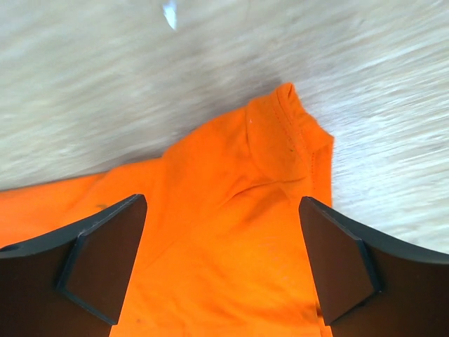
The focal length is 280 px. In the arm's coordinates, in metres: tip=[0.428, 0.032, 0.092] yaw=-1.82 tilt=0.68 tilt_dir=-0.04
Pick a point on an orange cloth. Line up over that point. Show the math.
Orange cloth: at (222, 269)
Spot straight below the gripper: (235, 174)
Offset right in the image: about -0.011 m
Offset up in the image: about -0.087 m
Image right, in the arm's axes = (cos(yaw), sin(yaw)) = (cos(-1.82), sin(-1.82)) = (-0.247, -0.969)
Image up, in the arm's axes = (-sin(yaw), cos(yaw)) = (0.969, -0.247)
Move = offset right * image right + offset up * image up = -0.011 * (-0.247, -0.969) + (-0.087) * (0.969, -0.247) = (-0.082, 0.032) m
New position = tip + move = (0.428, 0.032) + (-0.082, 0.032) = (0.346, 0.064) m
Length of the move = sqrt((-0.082)^2 + 0.032^2) = 0.088 m
Lined up already (within 0.02 m)? 0.088 >= 0.02, so no
